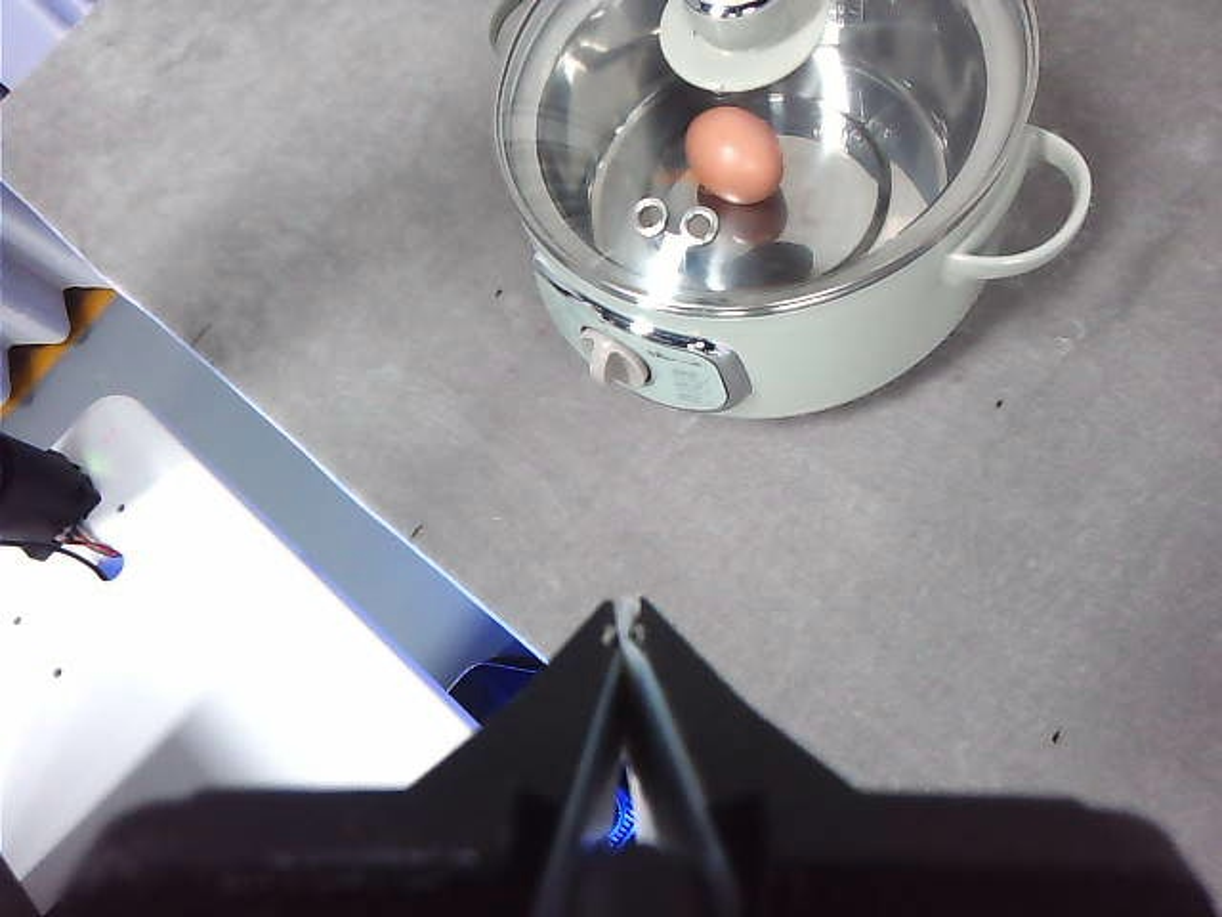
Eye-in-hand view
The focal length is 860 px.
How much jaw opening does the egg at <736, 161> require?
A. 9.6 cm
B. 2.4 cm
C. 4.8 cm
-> C. 4.8 cm
